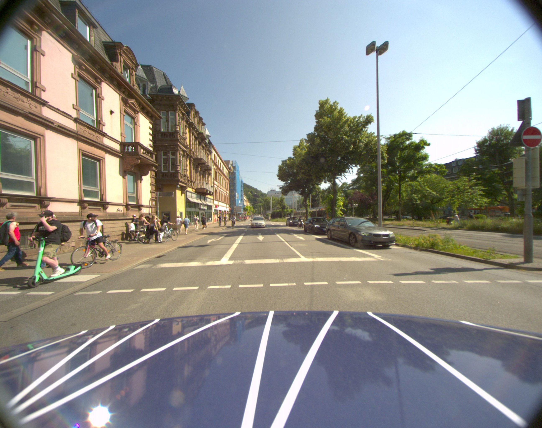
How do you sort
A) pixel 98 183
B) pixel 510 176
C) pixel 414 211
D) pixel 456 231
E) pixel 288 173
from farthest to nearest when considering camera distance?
1. pixel 414 211
2. pixel 288 173
3. pixel 456 231
4. pixel 98 183
5. pixel 510 176

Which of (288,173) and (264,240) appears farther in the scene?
(288,173)

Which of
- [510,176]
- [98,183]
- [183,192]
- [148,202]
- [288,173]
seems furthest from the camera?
[288,173]

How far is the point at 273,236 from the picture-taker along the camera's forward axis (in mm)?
14203

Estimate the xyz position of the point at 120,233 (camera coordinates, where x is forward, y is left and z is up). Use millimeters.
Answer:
(11965, 9547, -1068)

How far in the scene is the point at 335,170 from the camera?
1948 cm

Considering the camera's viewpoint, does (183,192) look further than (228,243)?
Yes

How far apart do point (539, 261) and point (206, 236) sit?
17.0 m

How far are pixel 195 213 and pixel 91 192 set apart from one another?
1614cm

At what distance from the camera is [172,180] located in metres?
19.6

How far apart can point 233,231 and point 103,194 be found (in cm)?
1172

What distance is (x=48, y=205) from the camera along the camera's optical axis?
7957mm

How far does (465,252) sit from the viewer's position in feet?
24.5

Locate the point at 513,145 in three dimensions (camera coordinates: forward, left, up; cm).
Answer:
(551, -698, 205)

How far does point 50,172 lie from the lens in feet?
26.4

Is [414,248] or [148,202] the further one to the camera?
[148,202]

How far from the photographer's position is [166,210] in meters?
20.3

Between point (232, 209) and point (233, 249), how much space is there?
188 feet

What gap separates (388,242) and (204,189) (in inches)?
951

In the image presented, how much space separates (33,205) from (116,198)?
14.8 ft

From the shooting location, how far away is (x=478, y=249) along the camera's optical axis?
28.2 ft

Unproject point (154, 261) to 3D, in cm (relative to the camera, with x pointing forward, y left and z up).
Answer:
(760, 471, -181)

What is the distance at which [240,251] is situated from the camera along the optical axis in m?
8.97
